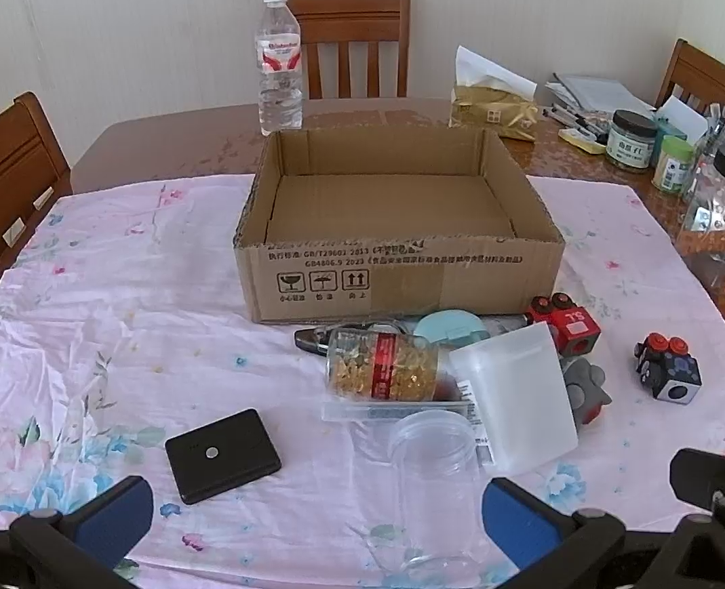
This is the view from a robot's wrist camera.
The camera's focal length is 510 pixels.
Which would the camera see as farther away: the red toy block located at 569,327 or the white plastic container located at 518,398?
the red toy block
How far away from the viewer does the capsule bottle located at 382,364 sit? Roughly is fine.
about 32 cm
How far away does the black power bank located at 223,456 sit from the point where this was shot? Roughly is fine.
about 30 cm
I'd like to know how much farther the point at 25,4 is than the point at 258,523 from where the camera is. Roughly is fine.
about 81 cm
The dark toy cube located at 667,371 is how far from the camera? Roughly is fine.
about 33 cm
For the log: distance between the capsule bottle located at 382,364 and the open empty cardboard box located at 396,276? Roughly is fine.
about 8 cm
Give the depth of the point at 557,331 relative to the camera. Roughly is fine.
about 37 cm
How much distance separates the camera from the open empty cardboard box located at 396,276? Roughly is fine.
about 37 cm
